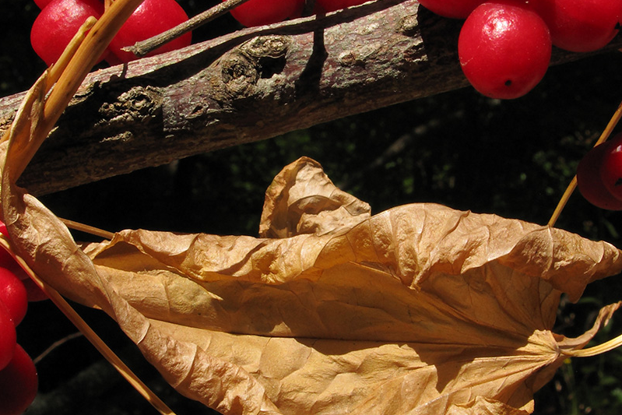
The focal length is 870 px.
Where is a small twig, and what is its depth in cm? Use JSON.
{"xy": [223, 10], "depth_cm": 10.7}
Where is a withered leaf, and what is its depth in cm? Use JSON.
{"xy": [339, 333], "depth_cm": 11.1}
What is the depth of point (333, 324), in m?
0.11
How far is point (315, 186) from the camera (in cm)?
12.7
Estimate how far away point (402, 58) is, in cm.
10.9
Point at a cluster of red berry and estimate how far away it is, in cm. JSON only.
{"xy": [514, 3], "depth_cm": 10.3}
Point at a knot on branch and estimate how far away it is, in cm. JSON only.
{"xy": [252, 64], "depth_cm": 10.9}
